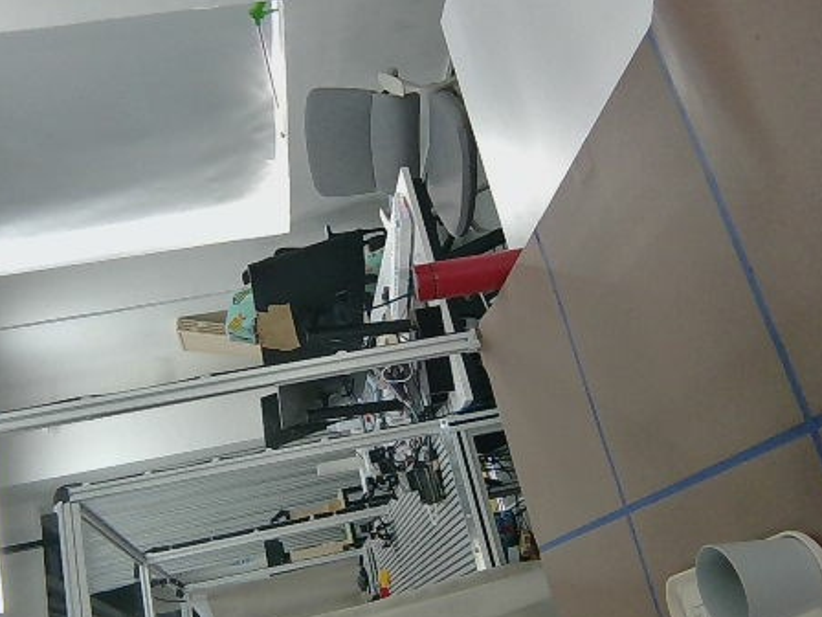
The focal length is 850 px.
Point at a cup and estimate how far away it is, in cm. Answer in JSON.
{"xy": [762, 583], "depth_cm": 66.6}
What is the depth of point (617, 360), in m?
1.008
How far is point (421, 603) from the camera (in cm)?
193.0
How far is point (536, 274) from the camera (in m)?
1.213
